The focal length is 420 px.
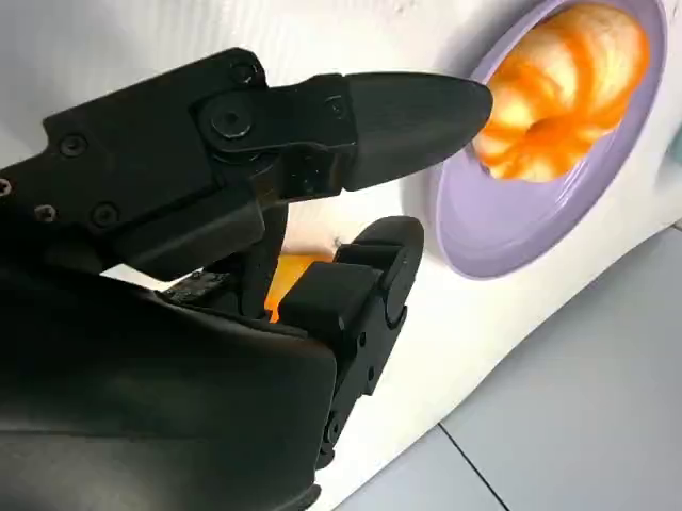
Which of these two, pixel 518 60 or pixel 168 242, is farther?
pixel 518 60

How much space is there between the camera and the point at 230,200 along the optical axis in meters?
0.068

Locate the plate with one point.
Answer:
[500,233]

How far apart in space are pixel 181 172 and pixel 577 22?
0.823ft

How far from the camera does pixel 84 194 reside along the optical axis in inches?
2.48

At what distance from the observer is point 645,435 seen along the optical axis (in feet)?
1.465

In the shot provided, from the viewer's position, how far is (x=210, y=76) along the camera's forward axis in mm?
71

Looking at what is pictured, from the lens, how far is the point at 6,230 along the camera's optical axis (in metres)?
0.060

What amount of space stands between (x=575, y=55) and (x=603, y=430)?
411mm

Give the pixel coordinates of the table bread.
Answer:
(280, 283)

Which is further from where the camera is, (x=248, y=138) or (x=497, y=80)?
(x=497, y=80)

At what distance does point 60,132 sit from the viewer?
2.52 inches

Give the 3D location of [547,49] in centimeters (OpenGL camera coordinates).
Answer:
(11.3, 11.2, -22.6)

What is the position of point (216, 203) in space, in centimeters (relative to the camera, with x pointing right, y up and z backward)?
(-2.0, 0.8, -6.8)

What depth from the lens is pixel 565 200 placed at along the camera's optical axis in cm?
36.1

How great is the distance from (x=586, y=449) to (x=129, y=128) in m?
0.537

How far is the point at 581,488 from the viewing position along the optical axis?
427 mm
